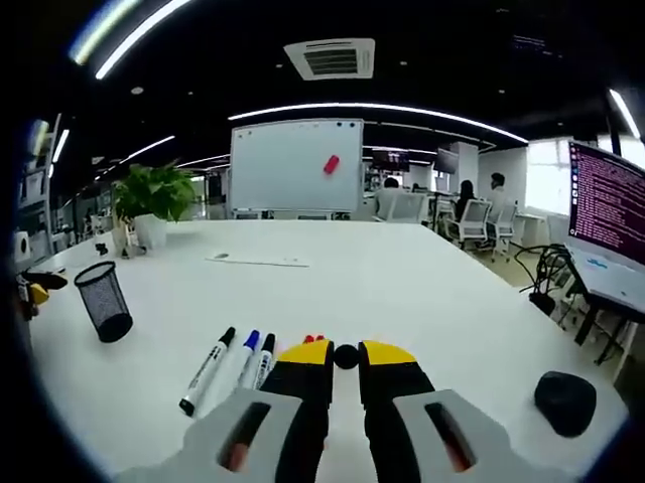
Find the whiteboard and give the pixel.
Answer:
[296, 165]

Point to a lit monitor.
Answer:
(606, 215)

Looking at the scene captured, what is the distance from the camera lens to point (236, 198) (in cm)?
137.8

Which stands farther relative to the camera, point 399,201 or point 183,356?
point 399,201

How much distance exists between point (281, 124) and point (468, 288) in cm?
141.7

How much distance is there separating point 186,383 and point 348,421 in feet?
0.541

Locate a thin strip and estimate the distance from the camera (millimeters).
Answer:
[258,262], 496 millimeters

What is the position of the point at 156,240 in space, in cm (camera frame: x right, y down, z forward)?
(-69.3, -1.0, 59.6)

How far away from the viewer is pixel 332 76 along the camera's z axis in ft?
7.953

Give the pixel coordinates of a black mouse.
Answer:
(564, 400)

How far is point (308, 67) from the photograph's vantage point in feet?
6.923

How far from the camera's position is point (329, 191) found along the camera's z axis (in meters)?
1.343

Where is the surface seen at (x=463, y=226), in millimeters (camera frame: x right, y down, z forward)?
(1699, -226, 2512)

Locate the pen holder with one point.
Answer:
(103, 300)

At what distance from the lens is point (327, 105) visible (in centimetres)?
363.1

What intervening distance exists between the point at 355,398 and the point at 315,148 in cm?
136.5

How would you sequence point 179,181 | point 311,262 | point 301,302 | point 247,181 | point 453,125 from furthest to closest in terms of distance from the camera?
point 453,125
point 247,181
point 179,181
point 311,262
point 301,302

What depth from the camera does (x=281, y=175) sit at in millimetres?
1330

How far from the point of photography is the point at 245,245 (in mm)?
640

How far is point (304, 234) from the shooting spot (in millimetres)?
769

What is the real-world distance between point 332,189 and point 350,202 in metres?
0.145

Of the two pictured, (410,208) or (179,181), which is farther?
(410,208)
